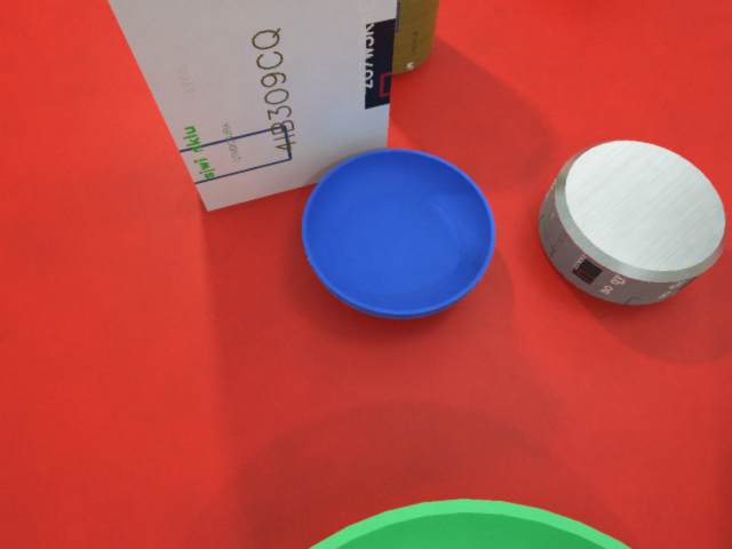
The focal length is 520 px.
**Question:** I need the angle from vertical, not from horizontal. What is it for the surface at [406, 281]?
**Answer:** 90°

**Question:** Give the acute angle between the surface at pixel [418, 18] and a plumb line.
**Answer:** 0°

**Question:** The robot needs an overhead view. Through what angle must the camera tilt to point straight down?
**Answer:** 26°

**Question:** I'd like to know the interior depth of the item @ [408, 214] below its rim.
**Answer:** 0.8 in

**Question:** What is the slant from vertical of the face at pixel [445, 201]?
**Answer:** 55°

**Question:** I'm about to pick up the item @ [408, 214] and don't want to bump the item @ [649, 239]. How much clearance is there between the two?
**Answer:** 1.2 in

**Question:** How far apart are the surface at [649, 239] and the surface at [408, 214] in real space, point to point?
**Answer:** 4.7 in

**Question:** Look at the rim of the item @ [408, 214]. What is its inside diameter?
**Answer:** 3.6 in

